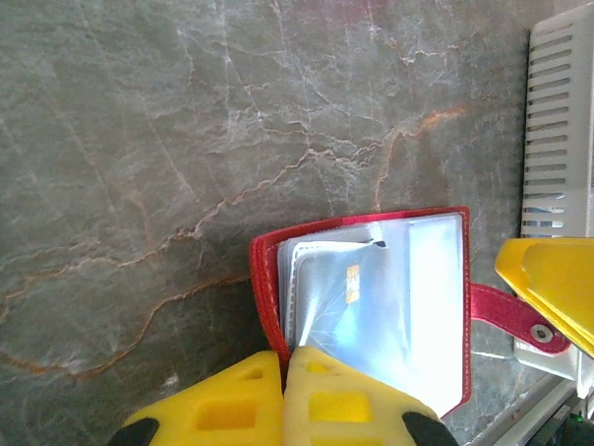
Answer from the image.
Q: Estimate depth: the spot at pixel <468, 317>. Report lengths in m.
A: 0.195 metres.
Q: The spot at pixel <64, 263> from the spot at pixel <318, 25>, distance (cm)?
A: 10.6 centimetres.
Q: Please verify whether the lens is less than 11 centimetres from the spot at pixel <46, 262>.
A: Yes.
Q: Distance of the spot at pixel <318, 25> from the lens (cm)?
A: 13.0 centimetres.
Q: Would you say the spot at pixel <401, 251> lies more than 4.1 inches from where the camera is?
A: Yes.
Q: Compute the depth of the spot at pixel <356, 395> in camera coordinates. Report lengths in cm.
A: 7.0 centimetres.
